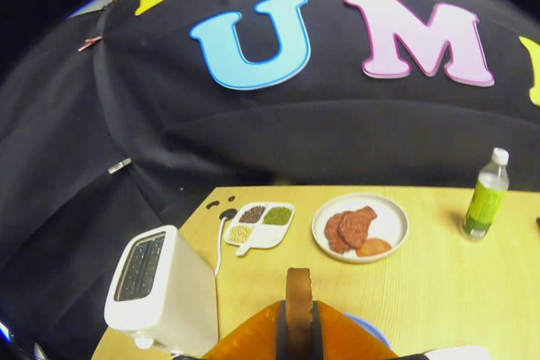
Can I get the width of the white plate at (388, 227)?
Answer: 20.2 centimeters.
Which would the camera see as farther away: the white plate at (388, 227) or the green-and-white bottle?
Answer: The white plate.
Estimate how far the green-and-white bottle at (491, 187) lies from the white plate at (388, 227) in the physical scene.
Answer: 23.7 centimeters.
